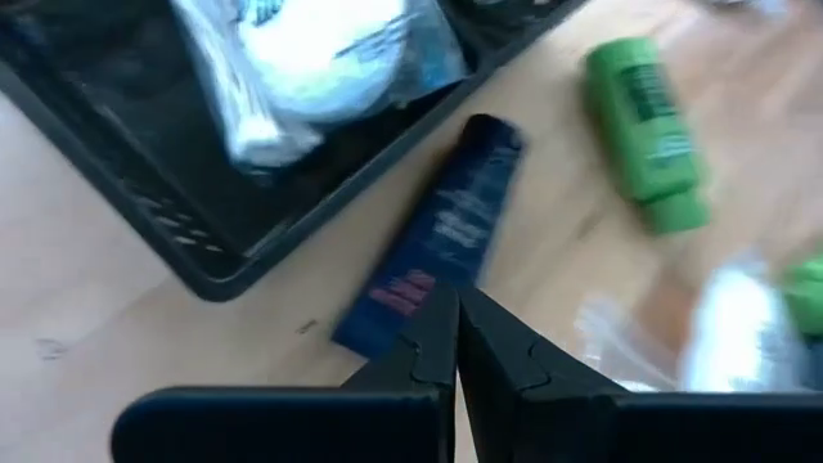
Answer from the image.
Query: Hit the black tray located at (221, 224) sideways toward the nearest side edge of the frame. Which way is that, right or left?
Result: left
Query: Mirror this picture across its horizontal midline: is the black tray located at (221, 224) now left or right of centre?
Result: left
